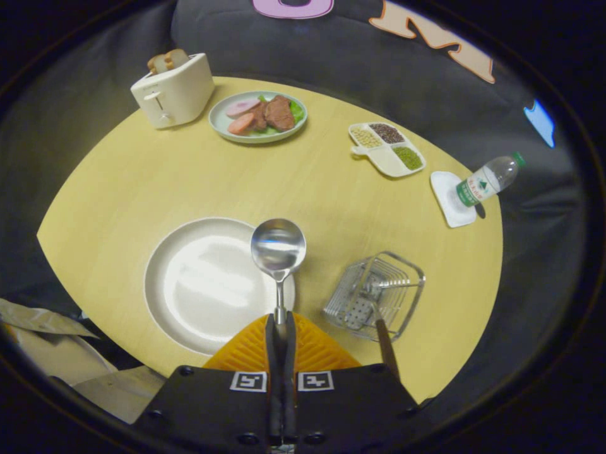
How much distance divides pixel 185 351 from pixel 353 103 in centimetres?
77.6

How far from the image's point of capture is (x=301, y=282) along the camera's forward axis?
280 mm

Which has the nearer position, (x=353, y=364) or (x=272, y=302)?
(x=353, y=364)

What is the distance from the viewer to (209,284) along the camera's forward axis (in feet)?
0.832

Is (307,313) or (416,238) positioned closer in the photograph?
(307,313)

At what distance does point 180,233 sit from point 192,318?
14.0 centimetres

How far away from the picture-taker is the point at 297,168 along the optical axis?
357mm

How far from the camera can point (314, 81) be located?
0.478 m

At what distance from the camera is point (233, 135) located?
1.097 feet

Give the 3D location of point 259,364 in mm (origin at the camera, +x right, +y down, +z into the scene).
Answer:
(-19, 74, 75)

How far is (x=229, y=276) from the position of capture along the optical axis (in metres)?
0.261

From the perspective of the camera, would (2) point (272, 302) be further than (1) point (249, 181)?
No

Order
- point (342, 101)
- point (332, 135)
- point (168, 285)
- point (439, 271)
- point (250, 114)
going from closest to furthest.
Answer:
point (168, 285), point (439, 271), point (250, 114), point (332, 135), point (342, 101)

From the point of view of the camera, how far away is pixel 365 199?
0.349 meters

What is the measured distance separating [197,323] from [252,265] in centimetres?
12.7

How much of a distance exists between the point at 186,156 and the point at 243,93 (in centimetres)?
24.7

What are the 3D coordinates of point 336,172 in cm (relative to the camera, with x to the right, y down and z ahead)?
(6.3, -11.4, 36.4)

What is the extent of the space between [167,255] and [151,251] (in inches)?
1.85

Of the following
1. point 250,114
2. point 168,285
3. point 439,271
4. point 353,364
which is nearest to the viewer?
point 353,364

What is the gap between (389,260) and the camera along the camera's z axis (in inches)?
12.19

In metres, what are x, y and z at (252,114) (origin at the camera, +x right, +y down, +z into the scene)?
(-0.094, -0.258, 0.345)

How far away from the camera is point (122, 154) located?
32.3cm

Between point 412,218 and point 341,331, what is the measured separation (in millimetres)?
256
